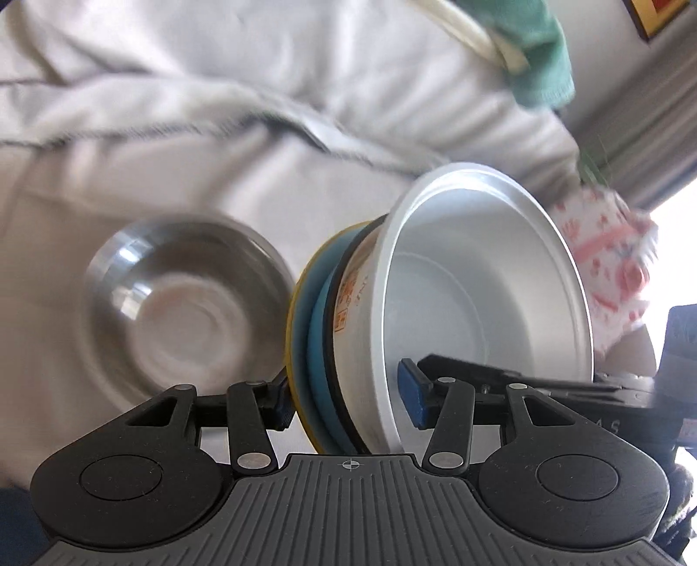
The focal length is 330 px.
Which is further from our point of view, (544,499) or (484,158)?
(484,158)

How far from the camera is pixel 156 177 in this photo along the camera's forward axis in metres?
0.294

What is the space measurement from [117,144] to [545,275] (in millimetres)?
431

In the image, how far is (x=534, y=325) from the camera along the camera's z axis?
160mm

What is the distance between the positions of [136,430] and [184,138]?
37.9 centimetres

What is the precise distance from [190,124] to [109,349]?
291mm

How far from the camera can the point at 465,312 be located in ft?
0.565

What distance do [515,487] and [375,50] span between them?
53.6cm

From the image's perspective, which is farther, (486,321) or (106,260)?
(106,260)

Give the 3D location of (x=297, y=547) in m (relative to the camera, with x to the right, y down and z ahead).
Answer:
(-0.008, 0.040, 0.038)

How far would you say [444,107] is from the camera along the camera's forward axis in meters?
0.521

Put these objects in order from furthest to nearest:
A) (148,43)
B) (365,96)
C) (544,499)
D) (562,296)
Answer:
1. (365,96)
2. (148,43)
3. (562,296)
4. (544,499)

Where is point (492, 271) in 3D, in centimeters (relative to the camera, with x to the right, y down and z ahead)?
(7.8, -0.8, 16.5)

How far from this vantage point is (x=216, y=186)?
1.065 ft

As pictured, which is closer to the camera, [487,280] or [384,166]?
[487,280]

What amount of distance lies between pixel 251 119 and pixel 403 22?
27.8cm

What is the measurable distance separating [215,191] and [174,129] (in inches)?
4.58

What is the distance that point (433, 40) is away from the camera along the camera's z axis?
1.315ft

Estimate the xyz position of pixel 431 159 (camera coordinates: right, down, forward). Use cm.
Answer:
(16.1, -24.8, 58.3)

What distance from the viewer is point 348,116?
51.0 centimetres

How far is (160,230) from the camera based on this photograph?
0.724ft

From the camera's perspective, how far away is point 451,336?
167 mm

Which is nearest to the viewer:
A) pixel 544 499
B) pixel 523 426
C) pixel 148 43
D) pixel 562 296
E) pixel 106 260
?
pixel 544 499
